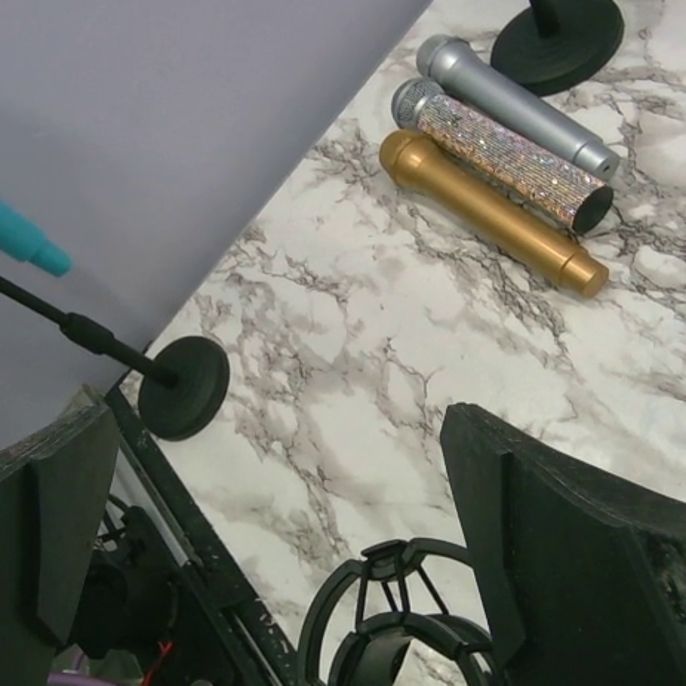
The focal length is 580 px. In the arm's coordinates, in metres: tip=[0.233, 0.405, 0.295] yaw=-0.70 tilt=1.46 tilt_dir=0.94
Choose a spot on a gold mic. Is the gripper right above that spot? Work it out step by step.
Gold mic: at (414, 162)
Going straight down, the gripper lands at: (533, 587)
Offset right in the image ≈ -0.015 m
Offset up in the image ≈ 0.331 m
Image right, in the arm's axes = (cos(yaw), sin(yaw)) = (cos(-0.70), sin(-0.70)) = (0.765, -0.644)
Image up, in the arm's axes = (-sin(yaw), cos(yaw)) = (0.644, 0.765)
Move = offset right × image right + offset up × image up = -0.015 × (0.765, -0.644) + 0.331 × (0.644, 0.765) = (0.202, 0.263) m
Target = tip + move = (0.233, 0.405) + (0.202, 0.263) = (0.435, 0.668) m
Distance to move = √(0.202² + 0.263²) = 0.332 m
Lined up (within 0.02 m)? 0.332 ≥ 0.02, so no
